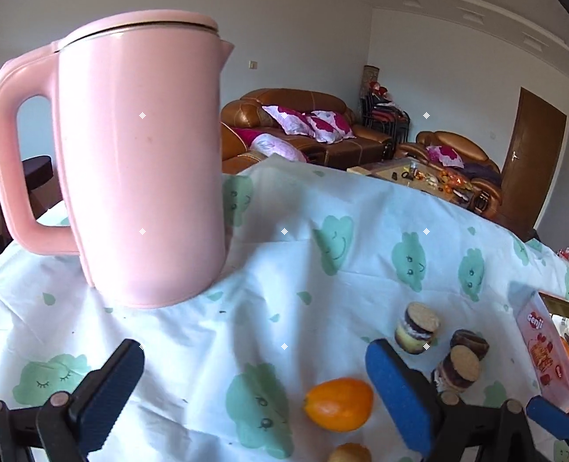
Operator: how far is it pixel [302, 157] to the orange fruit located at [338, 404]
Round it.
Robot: Around 1.37 m
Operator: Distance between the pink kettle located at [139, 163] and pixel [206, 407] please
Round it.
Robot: Around 0.16 m
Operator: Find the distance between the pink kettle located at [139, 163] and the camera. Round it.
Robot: Around 0.15 m
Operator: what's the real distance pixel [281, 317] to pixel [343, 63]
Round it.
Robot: Around 4.28 m
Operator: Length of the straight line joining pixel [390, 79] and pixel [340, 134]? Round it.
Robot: Around 2.19 m
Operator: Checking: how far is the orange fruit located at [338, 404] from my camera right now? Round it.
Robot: Around 0.12 m
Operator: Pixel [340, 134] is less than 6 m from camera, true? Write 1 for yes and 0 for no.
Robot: 1
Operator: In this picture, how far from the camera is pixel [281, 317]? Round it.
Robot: Around 0.19 m
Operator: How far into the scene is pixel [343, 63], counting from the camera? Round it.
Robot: Around 3.43 m
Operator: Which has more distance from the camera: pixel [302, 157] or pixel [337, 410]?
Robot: Pixel [302, 157]
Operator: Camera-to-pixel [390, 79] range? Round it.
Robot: Around 3.76 m
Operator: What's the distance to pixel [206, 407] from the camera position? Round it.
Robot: Around 0.12 m
